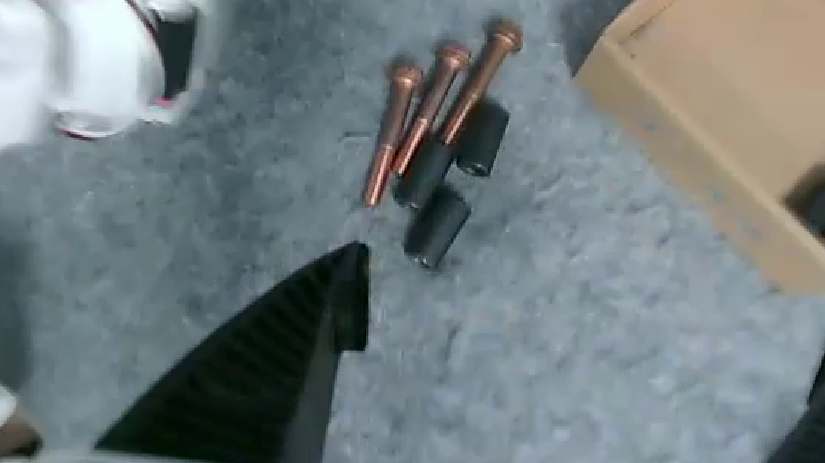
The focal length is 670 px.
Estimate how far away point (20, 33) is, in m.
0.21
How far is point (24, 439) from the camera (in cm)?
27.9
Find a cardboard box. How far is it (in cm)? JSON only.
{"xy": [736, 66], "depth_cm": 35.7}
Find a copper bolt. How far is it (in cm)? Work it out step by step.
Location: (405, 76)
Endpoints: (363, 201), (409, 66)
Size in the image = √((409 − 363)² + (201 − 66)²) = 143 px
Physical size ≈ 7.1 cm
Distance = focal length × physical size / size in the image = 670 × 7.1 / 143 = 33.3 cm
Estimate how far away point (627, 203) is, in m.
0.33
